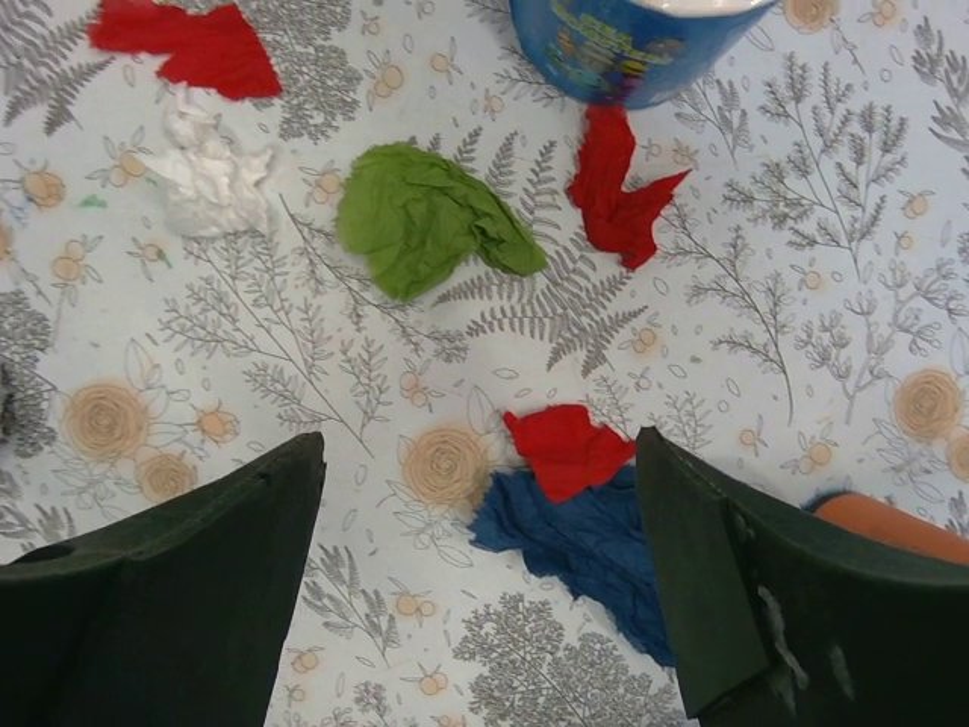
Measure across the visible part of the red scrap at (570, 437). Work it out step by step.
Real size ≈ 4.4 cm
Endpoints: (555, 406), (595, 486)
Apparent size = sqrt((595 - 555)^2 + (486 - 406)^2) = 89 px
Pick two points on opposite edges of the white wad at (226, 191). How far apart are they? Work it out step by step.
Real size ≈ 5.6 cm
Endpoints: (167, 150), (269, 221)
Apparent size = sqrt((269 - 167)^2 + (221 - 150)^2) = 124 px
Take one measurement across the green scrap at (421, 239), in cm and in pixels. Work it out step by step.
Real size ≈ 6.8 cm
Endpoints: (375, 281), (482, 184)
Apparent size = sqrt((482 - 375)^2 + (281 - 184)^2) = 144 px
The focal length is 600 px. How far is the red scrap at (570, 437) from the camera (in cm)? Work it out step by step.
Depth = focal length * real size / apparent size = 600 * 4.4 / 89 = 29.7 cm
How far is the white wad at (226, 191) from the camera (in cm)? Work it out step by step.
Depth = focal length * real size / apparent size = 600 * 5.6 / 124 = 27.1 cm
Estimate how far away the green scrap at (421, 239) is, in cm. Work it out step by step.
Depth = focal length * real size / apparent size = 600 * 6.8 / 144 = 28.3 cm
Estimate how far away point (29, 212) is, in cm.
28.5
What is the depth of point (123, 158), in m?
0.28
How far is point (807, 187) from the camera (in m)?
0.31
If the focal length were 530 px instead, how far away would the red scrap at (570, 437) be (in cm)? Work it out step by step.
Depth = focal length * real size / apparent size = 530 * 4.4 / 89 = 26.2 cm
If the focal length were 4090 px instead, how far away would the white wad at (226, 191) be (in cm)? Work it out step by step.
Depth = focal length * real size / apparent size = 4090 * 5.6 / 124 = 184.7 cm
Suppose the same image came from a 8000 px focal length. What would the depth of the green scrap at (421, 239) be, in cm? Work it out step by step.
Depth = focal length * real size / apparent size = 8000 * 6.8 / 144 = 377.8 cm
